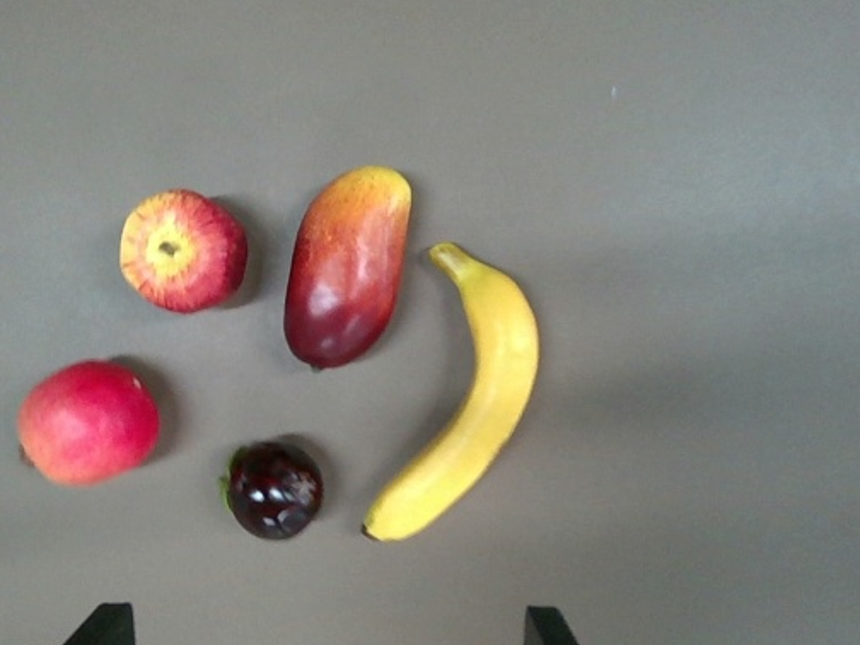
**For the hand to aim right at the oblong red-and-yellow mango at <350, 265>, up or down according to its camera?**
Up.

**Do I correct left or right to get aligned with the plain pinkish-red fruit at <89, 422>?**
Left.

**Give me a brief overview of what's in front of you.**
Several pieces of fruit, which may be artificial, are spread out on a plain grey surface. They are grouped toward the left and middle, leaving the right side empty. The dark tips of my gripper show at the bottom edge of the view.

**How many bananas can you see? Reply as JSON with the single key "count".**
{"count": 1}

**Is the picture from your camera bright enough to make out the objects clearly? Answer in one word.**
Yes

